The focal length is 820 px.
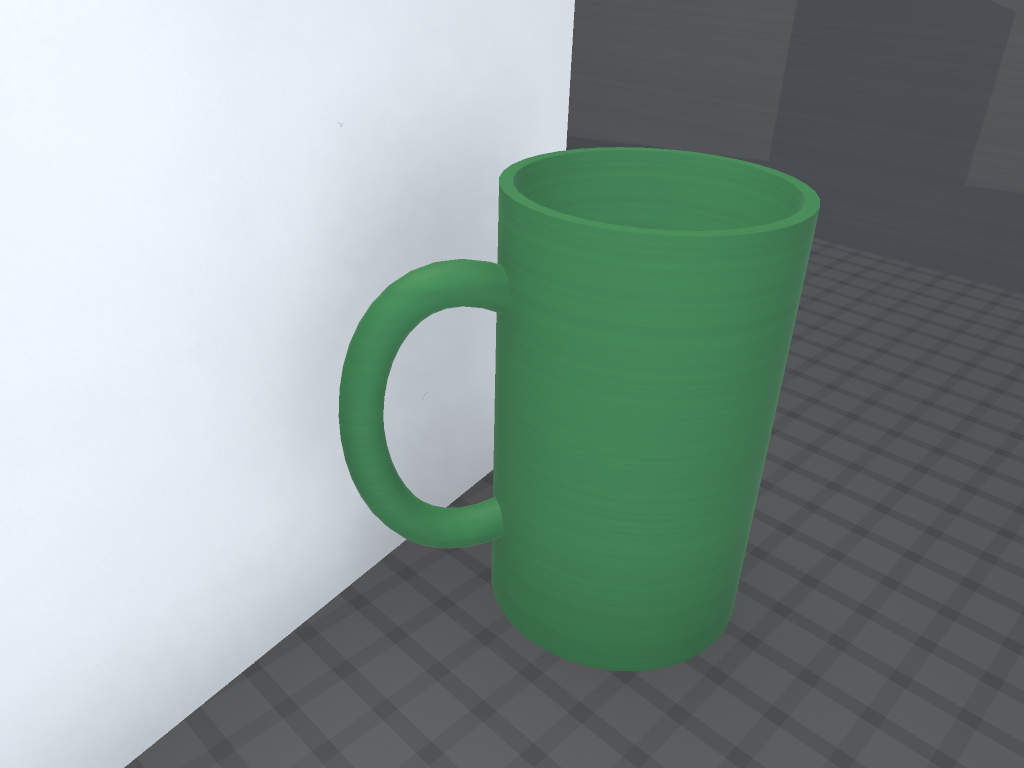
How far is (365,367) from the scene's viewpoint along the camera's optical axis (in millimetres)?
170

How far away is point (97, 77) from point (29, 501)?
0.228ft

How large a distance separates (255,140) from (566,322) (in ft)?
0.223

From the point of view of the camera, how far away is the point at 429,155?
196 millimetres

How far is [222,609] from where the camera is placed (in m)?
0.183

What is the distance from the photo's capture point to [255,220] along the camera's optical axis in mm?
158

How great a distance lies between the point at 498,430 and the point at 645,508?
40mm

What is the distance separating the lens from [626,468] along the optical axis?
16.9 cm

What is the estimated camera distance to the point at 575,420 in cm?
16.8

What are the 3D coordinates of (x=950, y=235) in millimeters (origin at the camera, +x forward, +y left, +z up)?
(482, -259, 88)

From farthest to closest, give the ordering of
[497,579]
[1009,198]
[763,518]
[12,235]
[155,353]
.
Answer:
[1009,198]
[763,518]
[497,579]
[155,353]
[12,235]

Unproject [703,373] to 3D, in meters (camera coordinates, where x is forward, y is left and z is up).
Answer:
(0.159, -0.037, 0.002)

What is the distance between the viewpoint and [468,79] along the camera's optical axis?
200 mm

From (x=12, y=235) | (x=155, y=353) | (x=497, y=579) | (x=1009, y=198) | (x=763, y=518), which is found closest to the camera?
(x=12, y=235)

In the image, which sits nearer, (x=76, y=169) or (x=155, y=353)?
(x=76, y=169)

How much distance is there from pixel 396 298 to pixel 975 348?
0.300 meters

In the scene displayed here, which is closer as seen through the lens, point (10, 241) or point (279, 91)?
point (10, 241)

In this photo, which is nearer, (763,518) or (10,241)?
(10,241)

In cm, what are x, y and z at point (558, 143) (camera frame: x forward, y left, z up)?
(24.4, -1.4, 7.2)

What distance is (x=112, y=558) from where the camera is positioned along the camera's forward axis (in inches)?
6.05

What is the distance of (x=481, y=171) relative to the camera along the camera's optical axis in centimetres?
21.5

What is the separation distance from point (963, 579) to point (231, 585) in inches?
7.71

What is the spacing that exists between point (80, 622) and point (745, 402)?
135 mm
